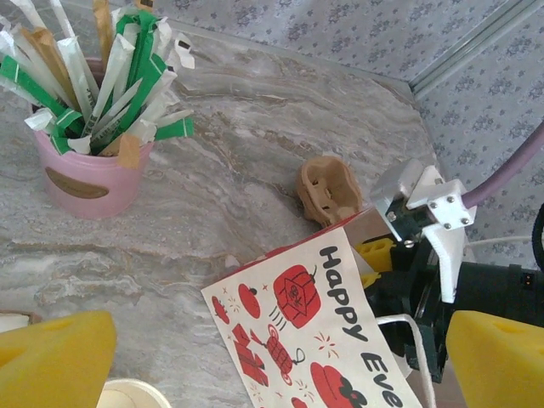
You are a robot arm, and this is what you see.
1. Measure the straight-line distance from point (253,387) to the stick cup at (89,174). Report lengths in millimeters. Digits only.
295
2. What depth would a depth sensor at the camera report for the stick cup at (89,174)? Report lengths in millimeters. Digits only.
298
3. What is the distance between the camera and point (253,387)? Report lengths in millimeters. Digits only.
390
